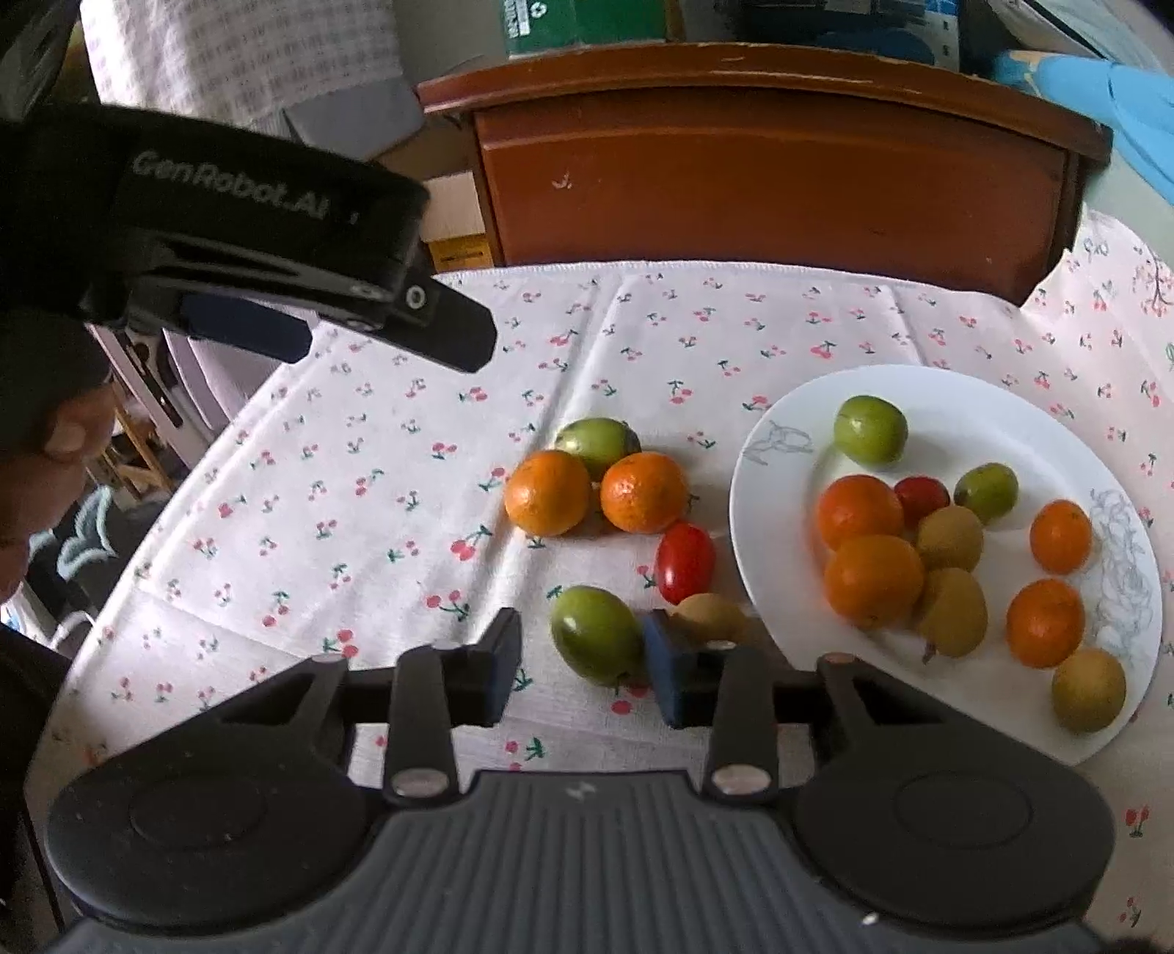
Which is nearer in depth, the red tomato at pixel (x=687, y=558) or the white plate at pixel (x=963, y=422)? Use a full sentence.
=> Of the white plate at pixel (x=963, y=422) and the red tomato at pixel (x=687, y=558), the one nearer the lens is the red tomato.
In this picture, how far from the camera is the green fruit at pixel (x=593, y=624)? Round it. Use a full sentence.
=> From the lens, the green fruit at pixel (x=593, y=624) is about 16 cm away.
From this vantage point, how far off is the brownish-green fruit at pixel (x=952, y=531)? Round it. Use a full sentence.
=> The z-distance from the camera to the brownish-green fruit at pixel (x=952, y=531) is 15 cm.
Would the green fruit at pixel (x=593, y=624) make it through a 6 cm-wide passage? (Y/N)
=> Y.
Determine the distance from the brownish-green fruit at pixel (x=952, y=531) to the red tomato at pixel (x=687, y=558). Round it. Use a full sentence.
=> Measured point to point, the brownish-green fruit at pixel (x=952, y=531) and the red tomato at pixel (x=687, y=558) are 9 cm apart.
